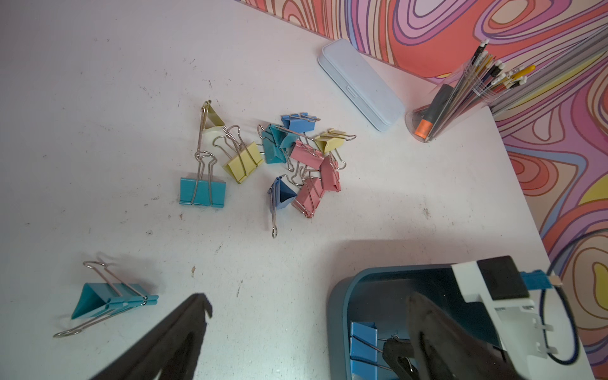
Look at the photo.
Q1. Relative to the gripper in the camera image, which side does the teal binder clip located at (201, 193) occupy, right or left?
A1. left

Q2. If a printed copy of the photo were rotated by 180 degrees once, where would the teal binder clip located at (201, 193) be, right or left?
A2. right

